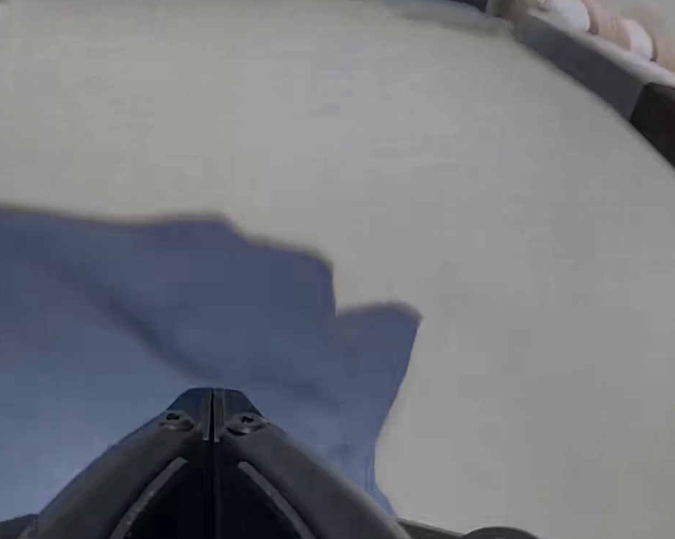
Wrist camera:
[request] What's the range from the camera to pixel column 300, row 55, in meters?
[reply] Approximately 0.460 m.
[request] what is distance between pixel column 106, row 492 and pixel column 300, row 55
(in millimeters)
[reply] 501 mm
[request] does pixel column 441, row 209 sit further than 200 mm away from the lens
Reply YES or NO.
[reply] YES.
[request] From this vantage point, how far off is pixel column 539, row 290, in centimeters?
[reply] Close to 23.2 cm.
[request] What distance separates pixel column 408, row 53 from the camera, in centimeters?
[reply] About 55.1 cm from the camera.
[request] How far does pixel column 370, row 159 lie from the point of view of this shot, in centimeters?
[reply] Roughly 29.8 cm.
